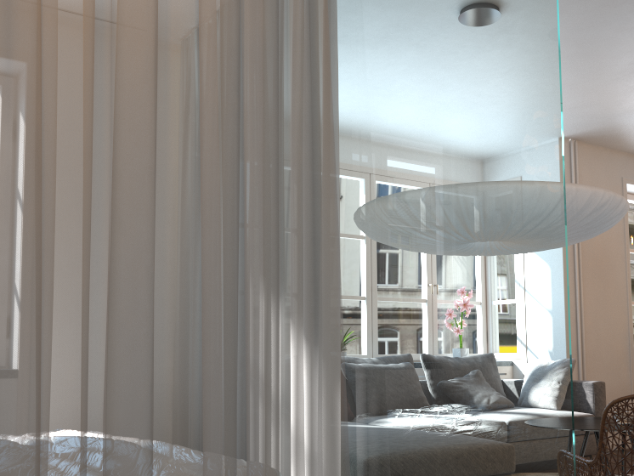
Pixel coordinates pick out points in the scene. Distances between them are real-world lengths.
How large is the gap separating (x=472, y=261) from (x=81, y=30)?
1.50m

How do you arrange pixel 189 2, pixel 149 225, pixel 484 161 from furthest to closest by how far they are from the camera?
pixel 484 161
pixel 189 2
pixel 149 225

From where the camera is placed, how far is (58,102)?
1446 mm

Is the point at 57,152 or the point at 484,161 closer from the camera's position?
the point at 57,152

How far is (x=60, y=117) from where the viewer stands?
1444mm

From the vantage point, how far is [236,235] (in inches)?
62.4

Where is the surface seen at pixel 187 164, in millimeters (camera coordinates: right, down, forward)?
(-269, -152, 1599)

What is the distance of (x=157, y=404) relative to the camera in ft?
4.97

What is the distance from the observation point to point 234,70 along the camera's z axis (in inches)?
64.6

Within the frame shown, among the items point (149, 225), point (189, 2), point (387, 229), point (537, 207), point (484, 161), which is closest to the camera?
point (149, 225)

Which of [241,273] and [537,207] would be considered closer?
[241,273]

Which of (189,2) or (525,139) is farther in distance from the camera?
(525,139)

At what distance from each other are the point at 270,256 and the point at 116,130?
1.32ft

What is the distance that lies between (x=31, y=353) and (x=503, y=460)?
5.10ft

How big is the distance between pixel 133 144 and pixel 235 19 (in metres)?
0.38

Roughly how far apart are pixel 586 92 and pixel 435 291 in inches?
138

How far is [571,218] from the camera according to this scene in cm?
356

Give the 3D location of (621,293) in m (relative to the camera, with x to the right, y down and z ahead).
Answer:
(2.85, 0.52, 6.87)

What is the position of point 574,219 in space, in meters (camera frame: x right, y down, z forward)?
(1.24, -0.09, 3.59)

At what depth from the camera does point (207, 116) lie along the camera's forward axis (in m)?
1.60

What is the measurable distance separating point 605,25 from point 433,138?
230 centimetres

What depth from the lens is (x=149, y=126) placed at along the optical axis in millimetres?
1517

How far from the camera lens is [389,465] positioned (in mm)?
2807
